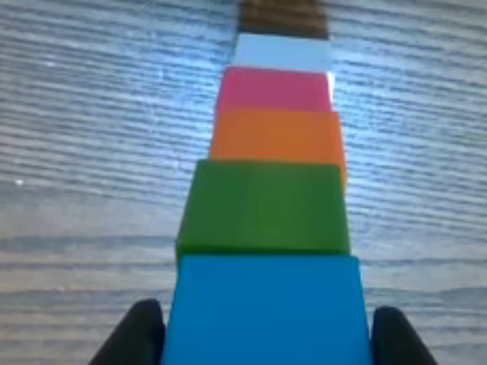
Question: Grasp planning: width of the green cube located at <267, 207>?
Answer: Around 24 mm, I'd say.

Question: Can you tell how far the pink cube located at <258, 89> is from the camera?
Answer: The depth is 161 mm.

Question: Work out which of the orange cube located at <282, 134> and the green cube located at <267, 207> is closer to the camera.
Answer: It looks like the green cube is nearer.

